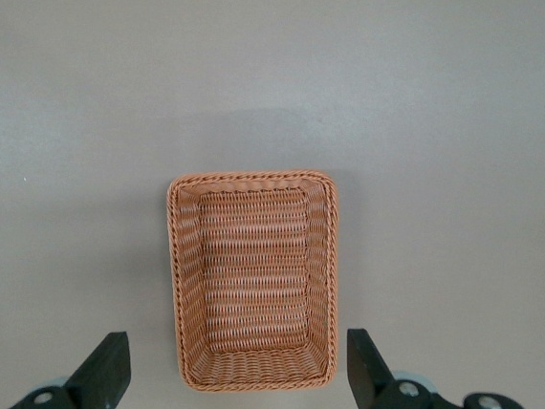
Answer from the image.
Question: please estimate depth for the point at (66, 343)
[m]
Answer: Depth: 0.609 m.

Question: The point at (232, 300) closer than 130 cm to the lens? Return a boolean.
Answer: true

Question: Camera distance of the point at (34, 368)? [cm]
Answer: It's 61.4 cm away.

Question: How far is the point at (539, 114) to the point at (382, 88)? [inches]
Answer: It comes to 9.7 in.

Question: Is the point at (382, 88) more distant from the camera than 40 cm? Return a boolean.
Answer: true

